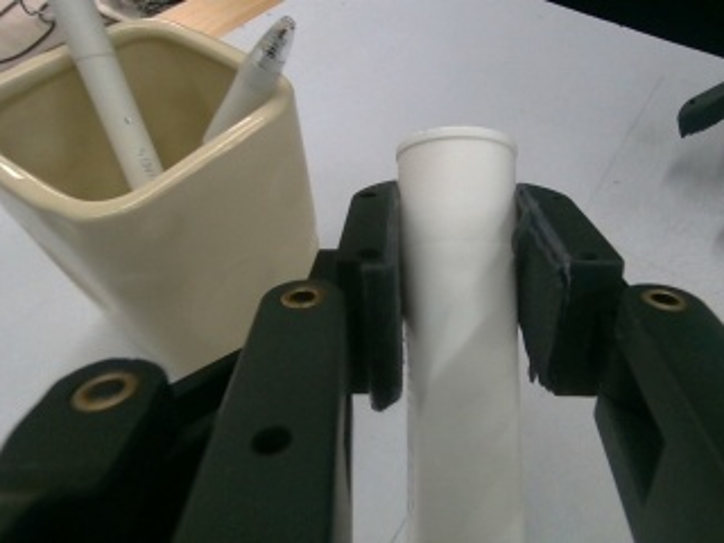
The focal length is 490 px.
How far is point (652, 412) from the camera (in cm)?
6.5
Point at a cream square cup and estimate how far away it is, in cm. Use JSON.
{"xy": [175, 250], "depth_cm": 14.3}
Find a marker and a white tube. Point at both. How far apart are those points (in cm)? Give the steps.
Marker: pixel (252, 91), depth ≈ 15.3 cm
White tube: pixel (139, 164), depth ≈ 17.1 cm
Gap in the image plane ≈ 5.0 cm
Depth gap = 17.1 − 15.3 = 1.8 cm
Distance = √(gap in the image plane² + depth gap²) = √(5.0² + 1.8²) = 5.3 cm
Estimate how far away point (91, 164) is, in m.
0.18
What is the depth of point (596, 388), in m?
0.09
